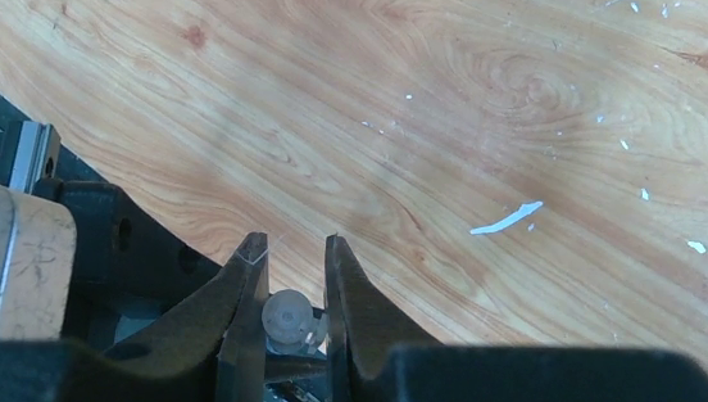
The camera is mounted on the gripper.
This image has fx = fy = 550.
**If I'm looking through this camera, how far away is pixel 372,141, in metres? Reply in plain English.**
Pixel 372,141 has a depth from the camera of 0.276 m.

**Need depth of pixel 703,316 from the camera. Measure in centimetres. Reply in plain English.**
From where the picture was taken, pixel 703,316 is about 21.8 cm away.

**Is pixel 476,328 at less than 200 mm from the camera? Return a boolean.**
False

